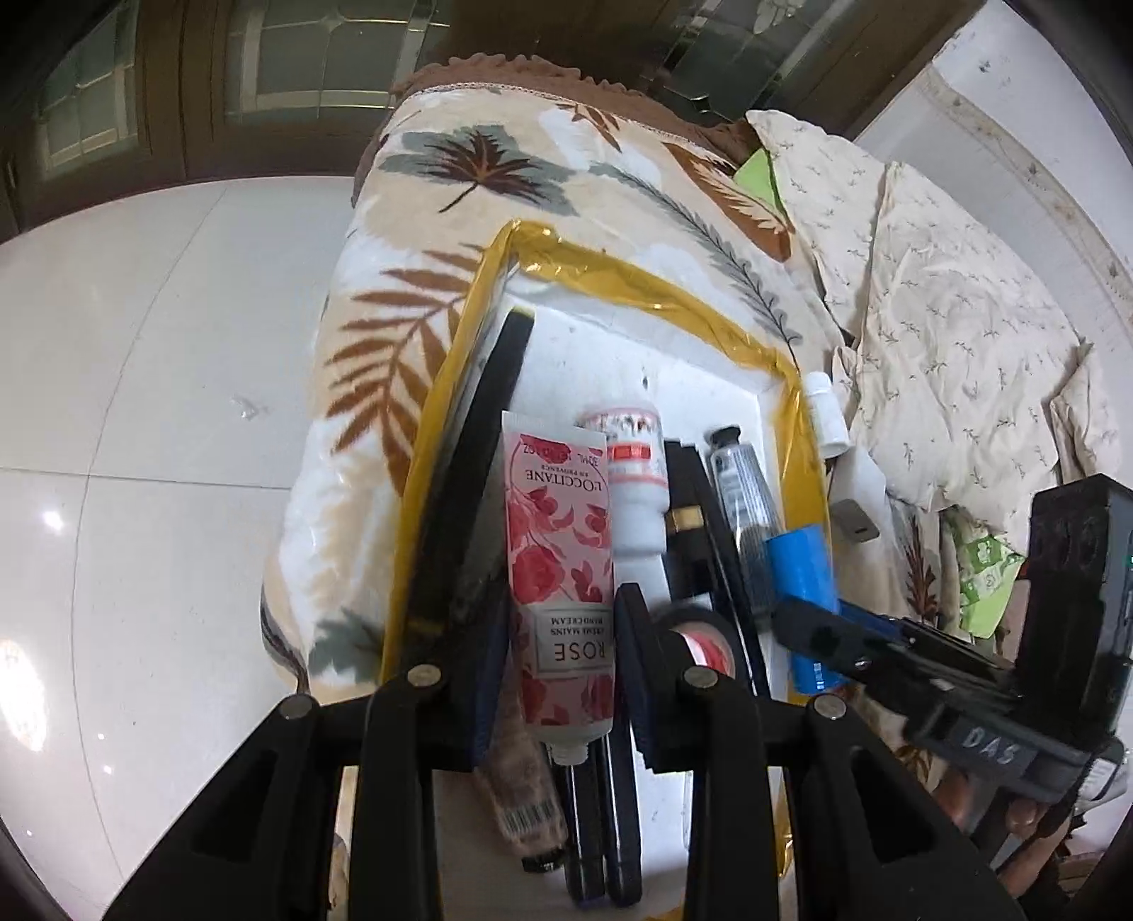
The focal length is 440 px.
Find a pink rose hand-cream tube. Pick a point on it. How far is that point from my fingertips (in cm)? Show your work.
Where the fingertips would meet: pixel (561, 592), depth ≈ 13.1 cm
Pink rose hand-cream tube: pixel (559, 553), depth ≈ 12.0 cm
Ahead = object depth − fingertip depth = 12.0 − 13.1 = -1.1 cm
Right of the fingertips ≈ -0.1 cm
Down from the fingertips ≈ -1.4 cm
Distance = √(ahead² + right² + down²) = √((-1.1)² + (-0.1)² + (-1.4)²) = 1.8 cm
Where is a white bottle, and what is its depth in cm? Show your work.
Position in the image: (637, 496)
Edges: (615, 402), (653, 556)
Size in the image = √((653 − 615)² + (556 − 402)²) = 159 px
Physical size ≈ 6.2 cm
Distance = focal length × physical size ÷ size in the image = 440 × 6.2 ÷ 159 = 17.2 cm
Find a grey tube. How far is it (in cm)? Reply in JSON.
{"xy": [744, 496], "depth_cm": 20.1}
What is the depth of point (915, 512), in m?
0.334
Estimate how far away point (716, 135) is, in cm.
44.9
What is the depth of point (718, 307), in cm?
28.5
